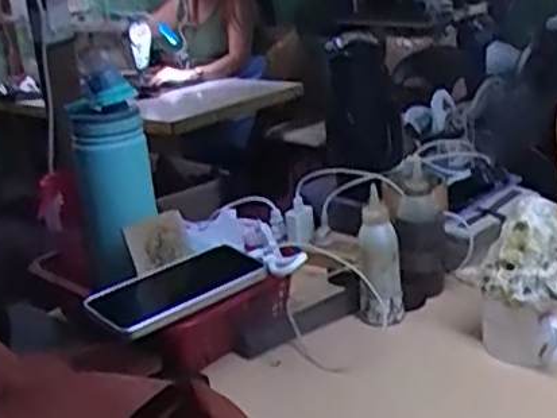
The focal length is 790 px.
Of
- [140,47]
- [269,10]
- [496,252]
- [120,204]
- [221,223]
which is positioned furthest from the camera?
[269,10]

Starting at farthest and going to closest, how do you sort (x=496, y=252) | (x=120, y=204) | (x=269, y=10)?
(x=269, y=10)
(x=120, y=204)
(x=496, y=252)

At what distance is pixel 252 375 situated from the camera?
72.6 centimetres

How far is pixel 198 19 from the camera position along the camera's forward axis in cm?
228.0

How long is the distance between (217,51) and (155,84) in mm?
286

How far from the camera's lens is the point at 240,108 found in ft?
7.348

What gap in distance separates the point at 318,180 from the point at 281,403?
0.334 meters

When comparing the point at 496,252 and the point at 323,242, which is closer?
the point at 496,252

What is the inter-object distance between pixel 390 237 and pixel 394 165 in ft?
0.858

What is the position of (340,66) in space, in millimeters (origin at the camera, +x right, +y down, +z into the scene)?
(70, -161, 893)

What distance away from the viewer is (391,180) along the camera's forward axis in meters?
0.949

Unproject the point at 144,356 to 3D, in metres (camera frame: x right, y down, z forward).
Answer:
(-0.115, 0.127, 0.685)

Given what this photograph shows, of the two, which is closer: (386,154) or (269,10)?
(386,154)

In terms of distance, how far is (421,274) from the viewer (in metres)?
0.816

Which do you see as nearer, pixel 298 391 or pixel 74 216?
pixel 298 391

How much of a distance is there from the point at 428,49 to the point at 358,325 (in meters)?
1.858

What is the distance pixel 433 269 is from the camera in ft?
2.690

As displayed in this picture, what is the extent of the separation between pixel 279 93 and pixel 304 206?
133.8 centimetres

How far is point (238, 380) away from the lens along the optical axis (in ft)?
2.367

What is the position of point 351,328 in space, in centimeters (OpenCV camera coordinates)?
(7.3, 11.9, 78.7)

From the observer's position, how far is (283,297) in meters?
0.781

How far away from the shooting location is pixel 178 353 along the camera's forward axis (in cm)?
71.0

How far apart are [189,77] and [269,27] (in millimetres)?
761
